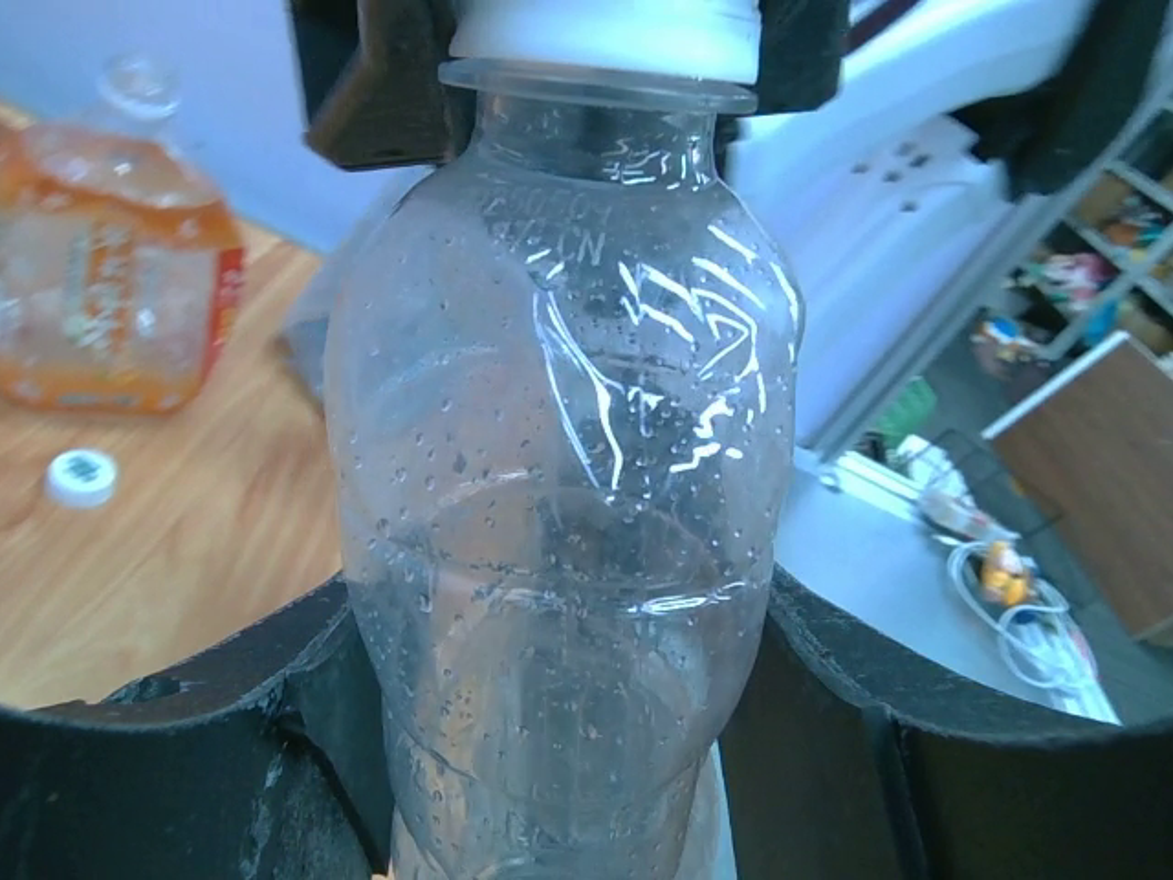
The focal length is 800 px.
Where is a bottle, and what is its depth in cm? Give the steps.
Position in the image: (105, 237)
Edges: (64, 122), (144, 412)
Apparent size = √((144 − 64)² + (412 − 122)²) = 301 px
True size ≈ 15.3 cm
Distance = focal length × true size / apparent size = 800 × 15.3 / 301 = 40.7 cm
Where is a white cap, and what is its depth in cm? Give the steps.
Position in the image: (671, 37)
Edges: (453, 42), (759, 42)
Apparent size = 759 − 453 = 306 px
True size ≈ 3.0 cm
Distance = focal length × true size / apparent size = 800 × 3.0 / 306 = 7.8 cm
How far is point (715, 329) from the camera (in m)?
0.08
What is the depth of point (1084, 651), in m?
0.75
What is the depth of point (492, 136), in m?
0.08
